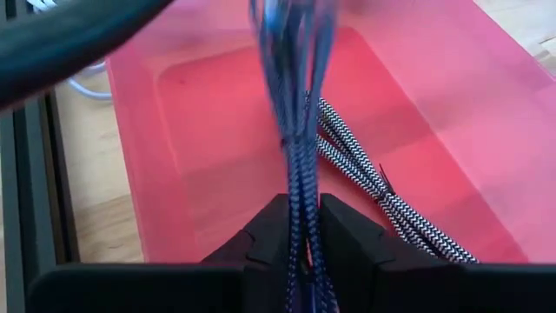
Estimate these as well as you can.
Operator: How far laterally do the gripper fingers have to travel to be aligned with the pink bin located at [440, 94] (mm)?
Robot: Right: 115 mm
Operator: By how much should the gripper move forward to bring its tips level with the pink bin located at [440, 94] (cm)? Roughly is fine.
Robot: Roughly 13 cm
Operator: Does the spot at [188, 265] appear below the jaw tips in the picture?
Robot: Yes
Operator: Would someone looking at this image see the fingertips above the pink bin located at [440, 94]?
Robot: No
